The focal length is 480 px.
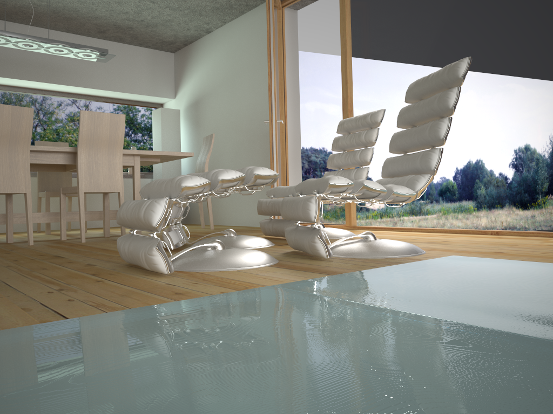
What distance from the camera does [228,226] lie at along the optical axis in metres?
5.69

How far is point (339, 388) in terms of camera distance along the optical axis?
702mm

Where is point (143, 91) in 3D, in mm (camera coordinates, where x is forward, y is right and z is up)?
(6571, -1827, 1393)

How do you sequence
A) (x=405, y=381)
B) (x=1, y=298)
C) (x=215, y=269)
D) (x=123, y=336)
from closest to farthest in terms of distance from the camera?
1. (x=405, y=381)
2. (x=123, y=336)
3. (x=1, y=298)
4. (x=215, y=269)

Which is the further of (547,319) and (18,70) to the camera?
(18,70)

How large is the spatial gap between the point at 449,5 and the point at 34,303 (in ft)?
11.5

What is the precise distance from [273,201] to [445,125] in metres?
1.48

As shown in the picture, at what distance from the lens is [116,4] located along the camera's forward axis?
5.16m

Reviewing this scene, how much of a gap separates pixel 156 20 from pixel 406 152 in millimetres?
4061

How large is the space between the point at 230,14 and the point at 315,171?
14.4 m

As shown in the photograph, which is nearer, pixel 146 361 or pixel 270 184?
pixel 146 361

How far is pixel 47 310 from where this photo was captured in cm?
129

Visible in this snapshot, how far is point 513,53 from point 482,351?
3.01 metres

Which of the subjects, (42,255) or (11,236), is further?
(11,236)

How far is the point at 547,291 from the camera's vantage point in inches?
53.6

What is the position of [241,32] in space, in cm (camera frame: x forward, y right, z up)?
(556, -41, 186)

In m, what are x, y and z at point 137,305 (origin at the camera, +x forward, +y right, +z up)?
(1.32, -0.38, -0.31)

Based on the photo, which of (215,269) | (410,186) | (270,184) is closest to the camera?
(215,269)

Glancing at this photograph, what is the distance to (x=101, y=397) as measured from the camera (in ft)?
2.27

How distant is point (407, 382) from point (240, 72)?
204 inches

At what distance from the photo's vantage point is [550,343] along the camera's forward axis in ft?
2.92

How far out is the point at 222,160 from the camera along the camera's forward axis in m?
5.90

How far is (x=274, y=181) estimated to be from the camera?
82.3 inches
